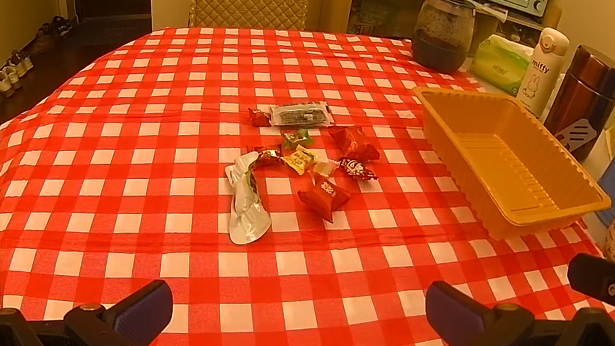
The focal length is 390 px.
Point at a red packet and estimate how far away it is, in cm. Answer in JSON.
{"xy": [351, 140], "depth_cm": 47.6}
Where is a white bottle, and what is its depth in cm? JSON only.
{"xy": [549, 55], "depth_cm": 58.9}
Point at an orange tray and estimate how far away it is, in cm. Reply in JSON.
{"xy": [522, 182], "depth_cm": 50.3}
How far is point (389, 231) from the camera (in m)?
0.404
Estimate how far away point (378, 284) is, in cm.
35.2
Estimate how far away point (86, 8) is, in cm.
268.3
